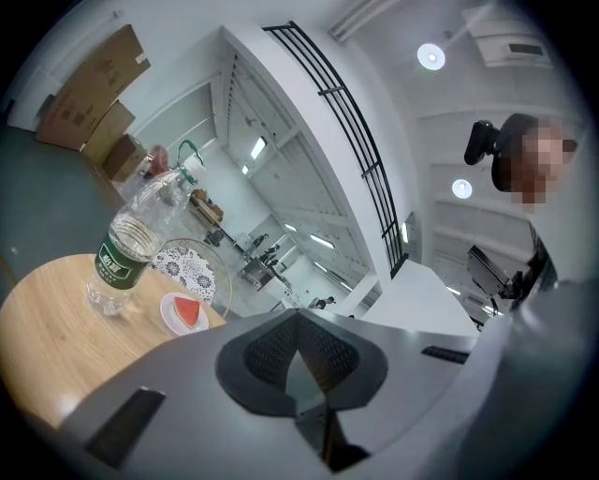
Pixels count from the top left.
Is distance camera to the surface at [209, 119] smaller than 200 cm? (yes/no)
No
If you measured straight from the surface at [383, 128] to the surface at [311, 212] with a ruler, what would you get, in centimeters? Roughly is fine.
~255 cm
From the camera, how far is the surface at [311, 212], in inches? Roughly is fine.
The depth is 145 in.
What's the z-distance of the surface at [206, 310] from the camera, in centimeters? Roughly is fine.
Maybe 38 cm.
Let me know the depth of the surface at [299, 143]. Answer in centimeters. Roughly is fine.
The surface at [299, 143] sits about 211 cm away.
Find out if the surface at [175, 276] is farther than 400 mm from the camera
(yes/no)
Yes
